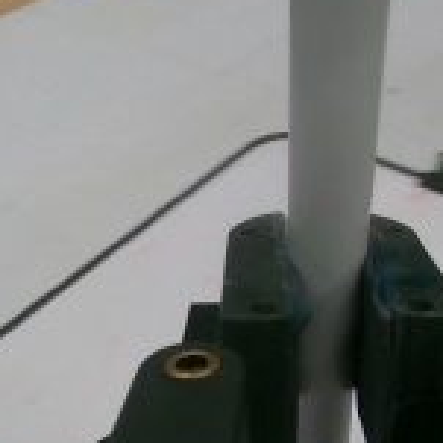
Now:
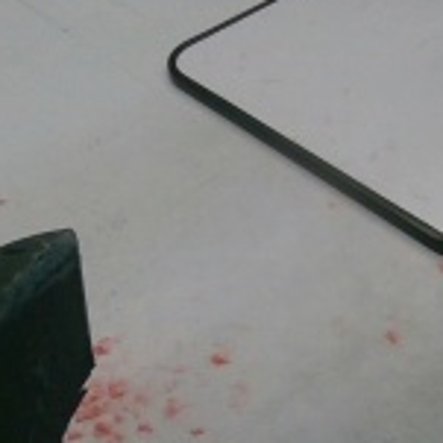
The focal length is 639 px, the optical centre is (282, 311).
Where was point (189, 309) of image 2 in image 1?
out of view
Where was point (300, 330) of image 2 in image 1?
out of view
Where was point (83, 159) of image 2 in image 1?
out of view
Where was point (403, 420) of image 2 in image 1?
out of view
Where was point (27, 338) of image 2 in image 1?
on the gripper
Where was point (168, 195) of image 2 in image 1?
out of view
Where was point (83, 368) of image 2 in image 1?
on the gripper
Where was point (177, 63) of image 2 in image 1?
out of view
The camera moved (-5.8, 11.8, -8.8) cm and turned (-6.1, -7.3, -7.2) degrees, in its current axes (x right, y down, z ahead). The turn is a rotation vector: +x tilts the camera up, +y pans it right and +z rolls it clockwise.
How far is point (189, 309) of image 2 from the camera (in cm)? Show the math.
In image 1: out of view, so can't triangulate
Depth ≈ 17.8 cm
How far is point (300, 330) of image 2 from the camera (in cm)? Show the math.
In image 1: out of view, so can't triangulate
Depth ≈ 17.1 cm
